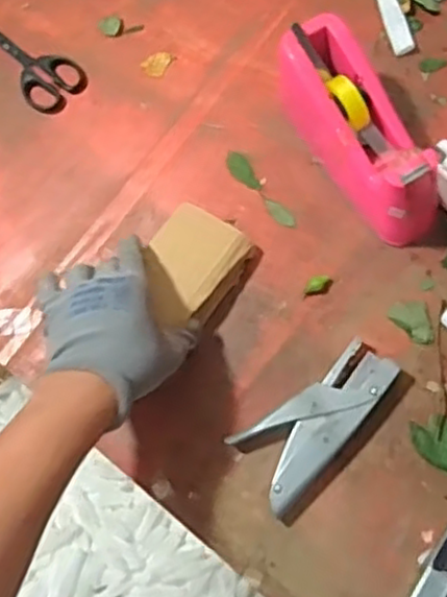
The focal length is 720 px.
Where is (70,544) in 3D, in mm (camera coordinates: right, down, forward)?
(-240, 382, 1249)

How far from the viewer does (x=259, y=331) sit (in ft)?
2.177

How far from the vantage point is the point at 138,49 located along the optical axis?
0.763 metres

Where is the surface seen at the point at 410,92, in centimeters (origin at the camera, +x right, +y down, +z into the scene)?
(19.2, -21.1, 71.2)

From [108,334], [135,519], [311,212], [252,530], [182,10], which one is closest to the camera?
[108,334]

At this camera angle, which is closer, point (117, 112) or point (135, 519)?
point (117, 112)

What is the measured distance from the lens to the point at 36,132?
74.8 centimetres

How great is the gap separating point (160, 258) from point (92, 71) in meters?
0.247

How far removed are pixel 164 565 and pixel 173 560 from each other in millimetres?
16

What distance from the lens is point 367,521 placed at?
616mm

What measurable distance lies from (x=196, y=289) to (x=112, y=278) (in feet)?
0.278

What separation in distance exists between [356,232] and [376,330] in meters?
0.093

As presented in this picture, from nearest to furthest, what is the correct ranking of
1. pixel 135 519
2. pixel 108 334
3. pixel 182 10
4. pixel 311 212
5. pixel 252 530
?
pixel 108 334
pixel 252 530
pixel 311 212
pixel 182 10
pixel 135 519

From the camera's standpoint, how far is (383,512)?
0.616 metres

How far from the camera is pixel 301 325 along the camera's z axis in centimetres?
66.3

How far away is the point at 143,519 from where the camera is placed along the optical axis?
130.2 centimetres

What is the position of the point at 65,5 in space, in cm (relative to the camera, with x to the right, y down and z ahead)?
(-18.1, -33.1, 79.7)

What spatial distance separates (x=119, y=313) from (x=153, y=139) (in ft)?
0.813

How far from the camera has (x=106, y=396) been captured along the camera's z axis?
535 mm

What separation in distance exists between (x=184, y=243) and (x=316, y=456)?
0.216 metres

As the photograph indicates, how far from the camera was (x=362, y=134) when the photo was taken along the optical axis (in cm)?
62.4

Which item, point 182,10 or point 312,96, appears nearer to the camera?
point 312,96

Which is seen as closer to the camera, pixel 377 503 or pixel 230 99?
pixel 377 503
